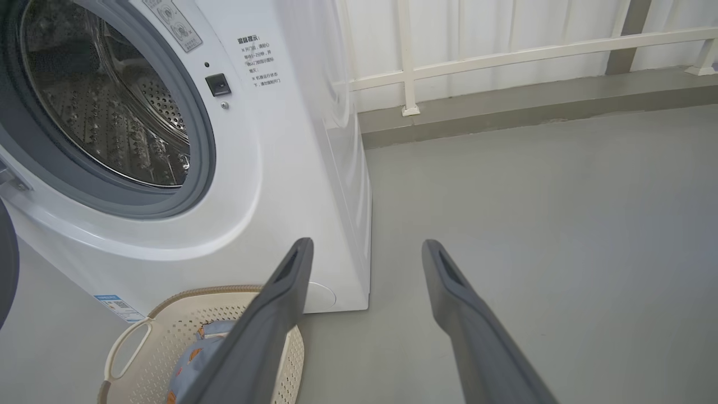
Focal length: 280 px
the spot at pixel (262, 307) camera distance = 7.1 cm
camera proximity the spot at pixel (555, 211) vs the spot at pixel (368, 52) = The spot at pixel (555, 211)
the spot at pixel (516, 203) depth estimate = 68.7 cm
farther target (the spot at pixel (267, 168), the spot at pixel (152, 148)) = The spot at pixel (152, 148)
point-to-point distance the spot at pixel (555, 211)–the spot at pixel (262, 307) = 75.1 cm
the spot at pixel (537, 193) z distance from camera = 69.9 cm
